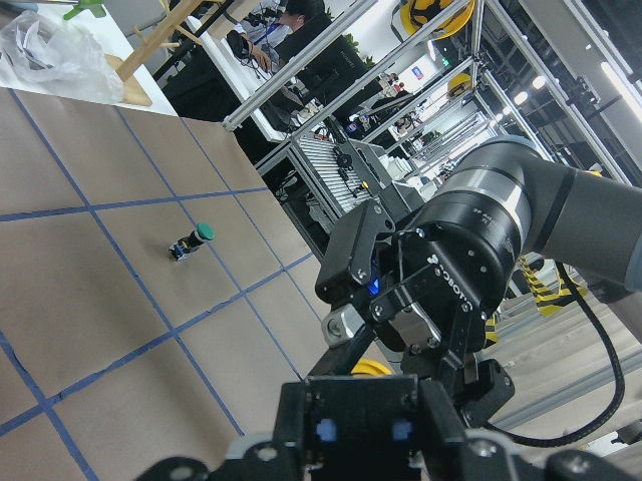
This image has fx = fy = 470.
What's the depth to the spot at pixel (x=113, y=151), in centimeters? 87.7 centimeters
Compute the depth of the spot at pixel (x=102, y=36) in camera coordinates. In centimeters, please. 124.3 centimeters
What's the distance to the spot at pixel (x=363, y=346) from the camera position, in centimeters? 20.7 centimeters
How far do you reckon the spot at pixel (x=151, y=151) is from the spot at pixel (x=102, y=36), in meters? 0.496 meters
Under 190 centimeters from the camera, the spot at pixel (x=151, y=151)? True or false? True
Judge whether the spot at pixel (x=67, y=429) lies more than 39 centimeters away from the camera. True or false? True
